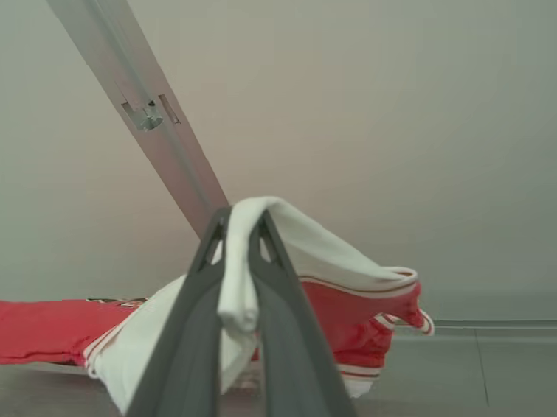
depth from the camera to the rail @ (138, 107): 0.366 metres
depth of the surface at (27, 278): 0.643 metres
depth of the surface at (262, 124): 0.361 metres
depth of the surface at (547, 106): 0.316 metres
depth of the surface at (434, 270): 0.464 metres
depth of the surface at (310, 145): 0.370 metres
